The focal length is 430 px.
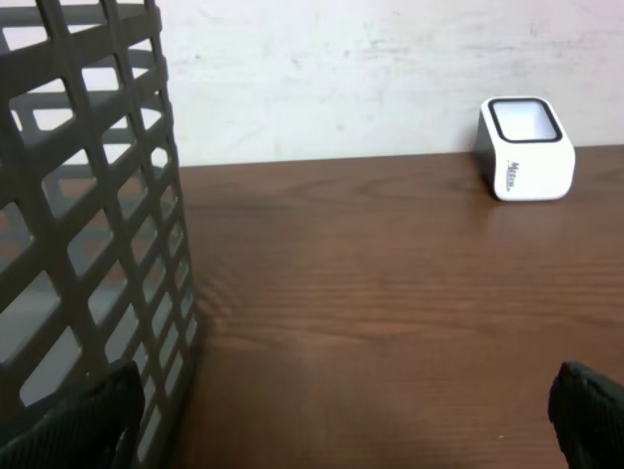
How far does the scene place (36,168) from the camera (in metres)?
0.124

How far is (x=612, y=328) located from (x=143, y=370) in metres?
0.322

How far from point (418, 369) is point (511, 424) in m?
0.066

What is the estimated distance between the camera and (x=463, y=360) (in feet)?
0.969

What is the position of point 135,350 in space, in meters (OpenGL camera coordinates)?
(-0.076, -0.050, -0.190)

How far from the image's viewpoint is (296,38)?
0.532 meters

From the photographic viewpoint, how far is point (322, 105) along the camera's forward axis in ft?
1.885

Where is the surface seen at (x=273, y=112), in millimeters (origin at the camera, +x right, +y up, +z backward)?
(-50, 164, -582)

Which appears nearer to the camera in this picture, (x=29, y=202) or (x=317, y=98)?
(x=29, y=202)

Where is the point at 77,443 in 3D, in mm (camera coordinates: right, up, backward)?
(-43, -38, -81)

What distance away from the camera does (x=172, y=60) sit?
1.811 feet

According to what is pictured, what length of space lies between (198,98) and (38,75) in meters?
0.478

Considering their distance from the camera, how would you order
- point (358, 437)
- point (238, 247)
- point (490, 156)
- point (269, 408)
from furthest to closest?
point (490, 156) → point (238, 247) → point (269, 408) → point (358, 437)

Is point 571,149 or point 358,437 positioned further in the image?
point 571,149

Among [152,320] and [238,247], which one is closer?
[152,320]

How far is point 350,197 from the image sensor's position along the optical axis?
0.510 metres

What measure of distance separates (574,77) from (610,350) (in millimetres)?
414

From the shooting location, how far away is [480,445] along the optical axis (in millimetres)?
244

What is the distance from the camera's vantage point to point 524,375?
28.0 cm

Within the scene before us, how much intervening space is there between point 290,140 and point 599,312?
42.6 cm

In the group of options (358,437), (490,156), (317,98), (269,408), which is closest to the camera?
(358,437)

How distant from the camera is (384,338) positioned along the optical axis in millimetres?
319

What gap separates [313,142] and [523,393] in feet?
1.406
